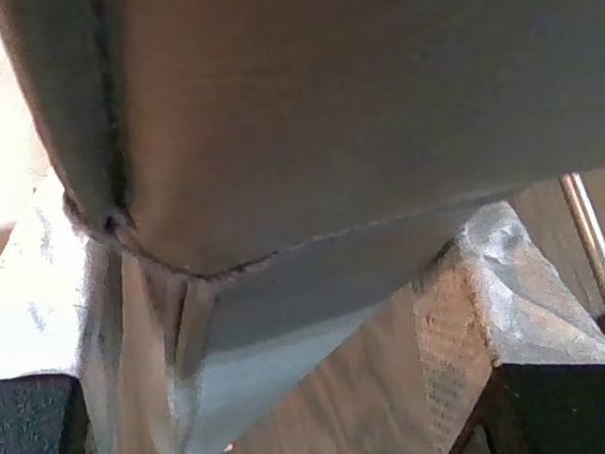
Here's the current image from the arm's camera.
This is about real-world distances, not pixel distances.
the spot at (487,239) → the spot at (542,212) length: 0.63 metres
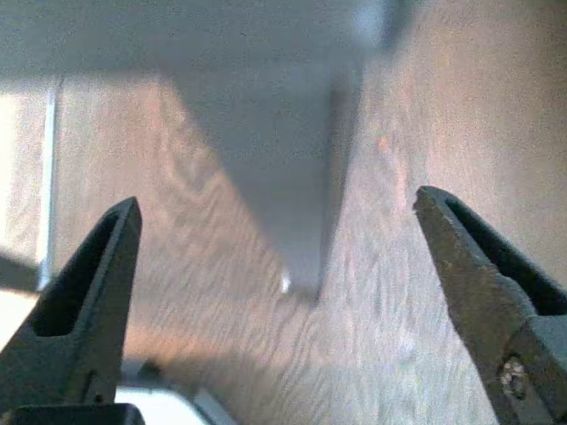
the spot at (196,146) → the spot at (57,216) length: 0.25 metres
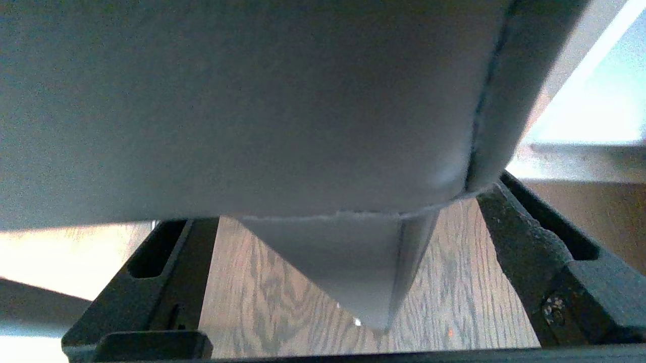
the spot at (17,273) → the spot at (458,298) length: 0.84 metres
